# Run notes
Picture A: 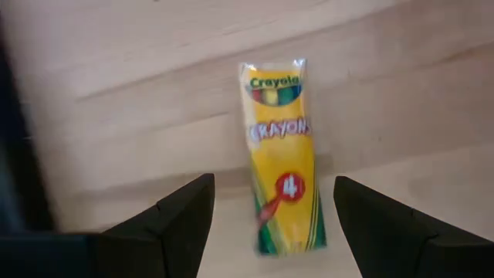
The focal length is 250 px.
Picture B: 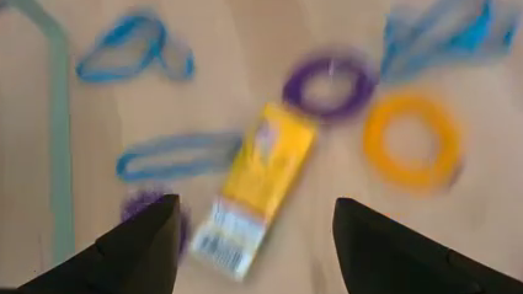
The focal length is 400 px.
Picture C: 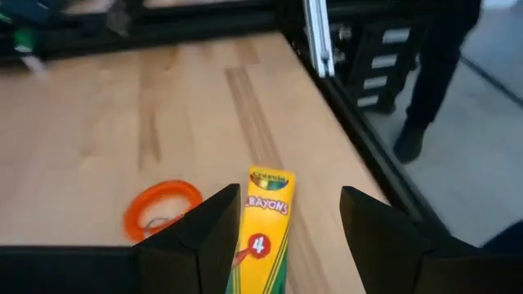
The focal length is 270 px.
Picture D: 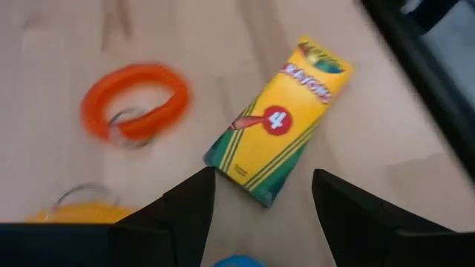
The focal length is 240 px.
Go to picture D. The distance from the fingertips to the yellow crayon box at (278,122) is 2.9 cm.
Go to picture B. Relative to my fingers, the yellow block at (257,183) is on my right.
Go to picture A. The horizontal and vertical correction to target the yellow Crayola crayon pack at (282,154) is 0.6 cm to the right and 0.7 cm up.
